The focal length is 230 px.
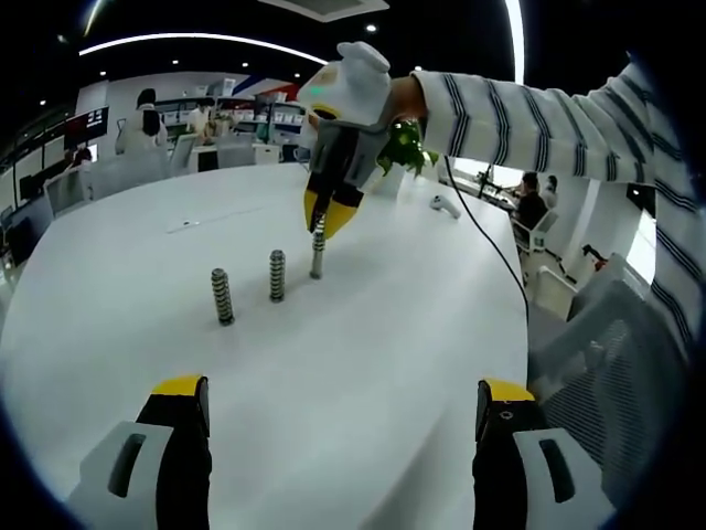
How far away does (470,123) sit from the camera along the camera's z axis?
0.177m

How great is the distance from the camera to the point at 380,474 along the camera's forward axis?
0.115 metres

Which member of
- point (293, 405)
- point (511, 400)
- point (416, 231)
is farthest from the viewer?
point (416, 231)

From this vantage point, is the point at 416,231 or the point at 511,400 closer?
the point at 511,400

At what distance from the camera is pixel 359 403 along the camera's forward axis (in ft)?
0.539

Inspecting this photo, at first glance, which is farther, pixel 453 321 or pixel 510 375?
pixel 453 321

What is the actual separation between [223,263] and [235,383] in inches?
7.31

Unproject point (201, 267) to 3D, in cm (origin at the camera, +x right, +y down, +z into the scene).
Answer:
(-19.7, -1.0, 27.0)

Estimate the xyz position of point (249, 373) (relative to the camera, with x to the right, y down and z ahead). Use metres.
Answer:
(-0.080, 0.080, 0.167)

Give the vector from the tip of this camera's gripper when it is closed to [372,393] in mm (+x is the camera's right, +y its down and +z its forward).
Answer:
(16, 38, 58)

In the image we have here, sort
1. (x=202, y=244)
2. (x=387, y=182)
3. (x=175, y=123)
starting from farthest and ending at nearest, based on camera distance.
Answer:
(x=175, y=123)
(x=387, y=182)
(x=202, y=244)

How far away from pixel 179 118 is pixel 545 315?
6.400m

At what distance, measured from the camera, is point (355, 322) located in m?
0.242

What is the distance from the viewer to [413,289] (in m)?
0.315

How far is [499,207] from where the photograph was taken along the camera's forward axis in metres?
2.478

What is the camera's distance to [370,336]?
22.9 cm

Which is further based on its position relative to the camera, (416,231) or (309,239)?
(416,231)

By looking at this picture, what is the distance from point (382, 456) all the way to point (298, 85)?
6.852m

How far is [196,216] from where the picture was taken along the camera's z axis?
406 mm

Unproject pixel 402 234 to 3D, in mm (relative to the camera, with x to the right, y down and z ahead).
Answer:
(117, -88, 491)

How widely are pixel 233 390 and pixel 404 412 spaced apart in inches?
5.37

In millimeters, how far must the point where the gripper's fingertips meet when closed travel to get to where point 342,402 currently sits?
62

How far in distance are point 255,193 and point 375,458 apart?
63.8cm

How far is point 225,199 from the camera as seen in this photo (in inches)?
20.38

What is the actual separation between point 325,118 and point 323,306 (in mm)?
192

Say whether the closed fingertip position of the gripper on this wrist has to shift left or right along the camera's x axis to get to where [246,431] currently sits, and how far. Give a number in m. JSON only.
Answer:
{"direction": "left", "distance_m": 0.074}

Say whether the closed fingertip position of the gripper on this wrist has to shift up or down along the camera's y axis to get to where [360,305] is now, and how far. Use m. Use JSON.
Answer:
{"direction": "up", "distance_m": 0.024}
